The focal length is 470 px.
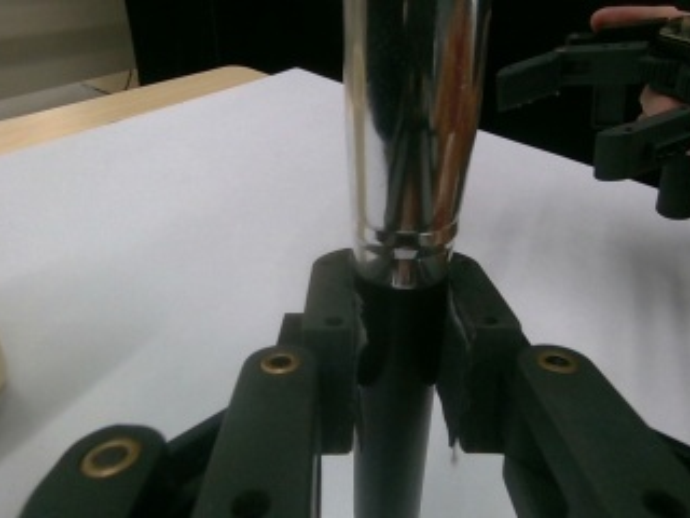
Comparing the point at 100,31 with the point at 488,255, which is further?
the point at 100,31

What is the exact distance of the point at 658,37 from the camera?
9.75 inches

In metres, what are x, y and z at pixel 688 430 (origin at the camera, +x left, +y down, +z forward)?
(-0.177, 0.089, 0.238)

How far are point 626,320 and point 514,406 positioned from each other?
289 mm

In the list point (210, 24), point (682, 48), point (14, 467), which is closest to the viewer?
point (14, 467)

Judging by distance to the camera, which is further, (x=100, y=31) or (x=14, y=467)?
(x=100, y=31)

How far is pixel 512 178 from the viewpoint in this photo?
0.444 meters

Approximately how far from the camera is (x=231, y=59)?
54.80 inches

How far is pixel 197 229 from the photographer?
0.309 meters

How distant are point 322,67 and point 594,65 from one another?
102.6cm

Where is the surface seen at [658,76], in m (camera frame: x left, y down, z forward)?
(-0.167, -0.097, 0.246)

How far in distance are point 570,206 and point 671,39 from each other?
0.626ft

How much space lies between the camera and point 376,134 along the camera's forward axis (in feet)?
0.212

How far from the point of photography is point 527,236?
36.5cm

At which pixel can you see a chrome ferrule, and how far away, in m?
[415, 119], 0.063 m

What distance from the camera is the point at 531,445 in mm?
58

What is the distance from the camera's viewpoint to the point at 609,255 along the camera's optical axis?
14.16 inches

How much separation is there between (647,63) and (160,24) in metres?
1.307
